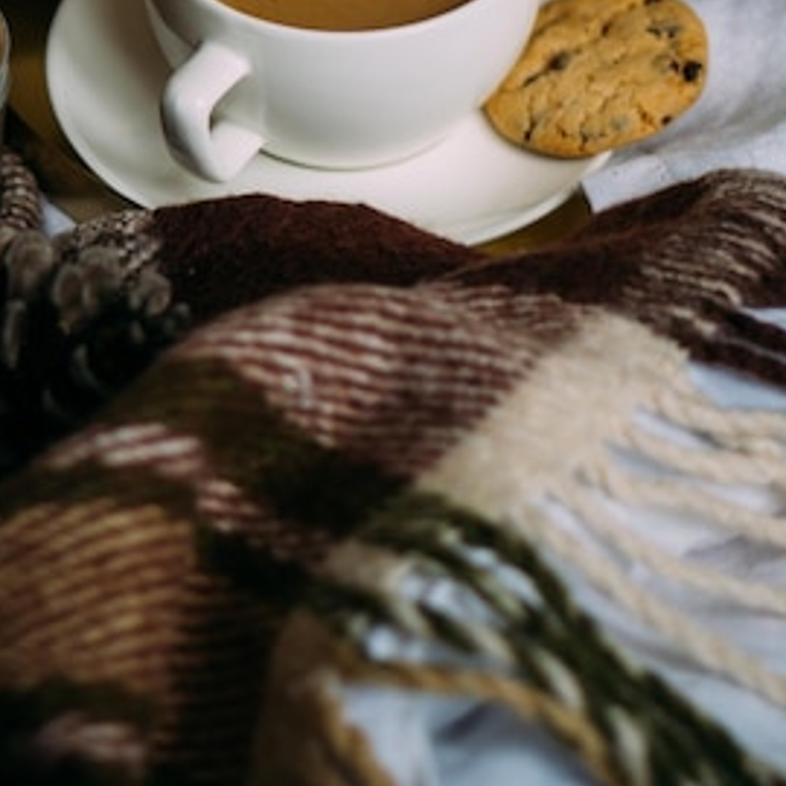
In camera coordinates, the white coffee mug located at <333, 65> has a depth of 30in.
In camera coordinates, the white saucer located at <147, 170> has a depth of 32in.
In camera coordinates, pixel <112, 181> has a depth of 31in.
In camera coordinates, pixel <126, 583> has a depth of 25in.
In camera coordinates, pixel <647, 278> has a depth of 28in.
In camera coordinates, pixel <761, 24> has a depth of 34in.
